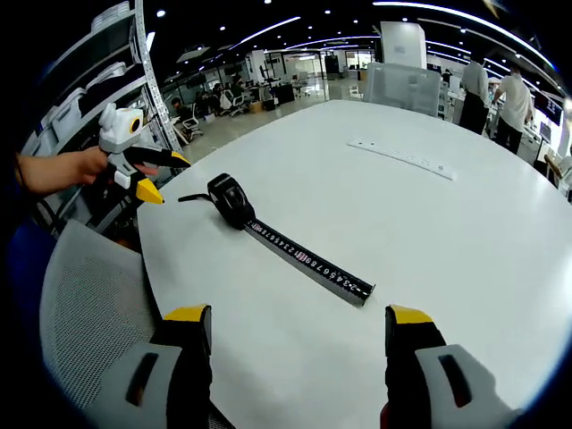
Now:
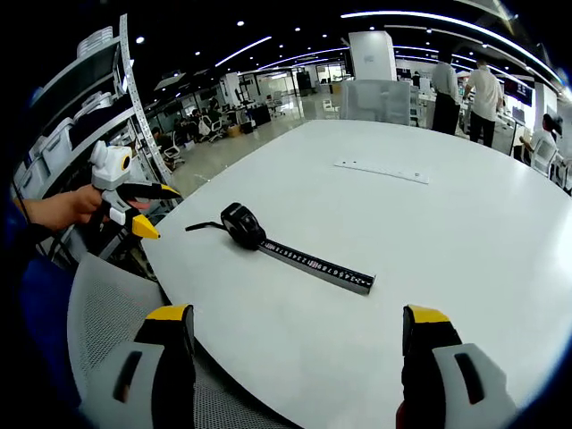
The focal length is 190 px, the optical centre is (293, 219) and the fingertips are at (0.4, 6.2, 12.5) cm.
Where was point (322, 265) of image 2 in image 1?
[311, 260]
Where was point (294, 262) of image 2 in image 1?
[280, 250]
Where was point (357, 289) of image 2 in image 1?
[350, 298]
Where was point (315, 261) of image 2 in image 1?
[303, 253]
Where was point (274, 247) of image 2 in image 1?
[261, 228]
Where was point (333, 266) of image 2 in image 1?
[325, 263]
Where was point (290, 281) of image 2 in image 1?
[275, 272]
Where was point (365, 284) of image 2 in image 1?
[361, 294]
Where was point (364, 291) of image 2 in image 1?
[358, 302]
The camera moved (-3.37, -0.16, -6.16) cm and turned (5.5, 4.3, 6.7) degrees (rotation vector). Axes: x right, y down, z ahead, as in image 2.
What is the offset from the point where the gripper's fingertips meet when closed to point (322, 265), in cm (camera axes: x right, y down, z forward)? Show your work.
Same point in image 1: (311, 260)
Lens distortion: small
Corrected for the turn = (311, 260) rotated by (-5.5, -4.3, -6.7) degrees = (303, 278)
Disparity in x = 303 − 322 = -19 px
Pixels from centre = 303 − 293 = 10 px
Depth = (focal length × move right − pixels from centre × move ahead) ÷ disparity = (190 × (-3.37) − 10 × (-6.16)) ÷ (-19) = (-640.3 − (-61.6)) ÷ (-19) = -578.7 ÷ (-19) = 30.5 cm
Right of the camera ≈ 4.8 cm
Down from the camera ≈ 7.7 cm
From the fingertips = (right, down, depth) − fingertips = (4.8, 7.7, 30.5) − (0.4, 6.2, 12.5) = (4.4, 1.5, 18.0) cm
If I closed now, would that point be between the fingertips? no
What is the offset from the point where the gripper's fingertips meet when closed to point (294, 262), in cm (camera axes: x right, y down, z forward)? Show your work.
Same point in image 1: (280, 250)
Lens distortion: small
Corrected for the turn = (280, 250) rotated by (-5.5, -4.3, -6.7) degrees = (270, 272)
Disparity in x = 270 − 294 = -24 px
Pixels from centre = 270 − 293 = -23 px
Depth = (focal length × move right − pixels from centre × move ahead) ÷ disparity = (190 × (-3.37) − (-23) × (-6.16)) ÷ (-24) = (-640.3 − 141.68) ÷ (-24) = -781.98 ÷ (-24) = 32.6 cm
Right of the camera = (x − centre x) × depth ÷ focal length = (294 − 293) × 32.6 ÷ 190 = 0.2 cm
Down from the camera = (y − centre y) × depth ÷ focal length = (262 − 219) × 32.6 ÷ 190 = 7.4 cm
From the fingertips = (right, down, depth) − fingertips = (0.2, 7.4, 32.6) − (0.4, 6.2, 12.5) = (-0.2, 1.2, 20.1) cm
If I closed now, would that point be between the fingertips? no
